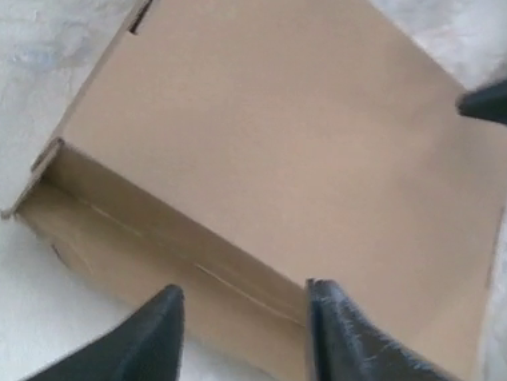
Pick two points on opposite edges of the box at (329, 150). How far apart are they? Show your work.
Physical size ≈ 21.6 cm
Edge pixels: (205, 342), (405, 35)
Size in pixels = sqrt((405 - 205)^2 + (342 - 35)^2) = 366 px
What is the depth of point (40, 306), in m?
0.271
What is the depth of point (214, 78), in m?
0.275
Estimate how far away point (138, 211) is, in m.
0.263
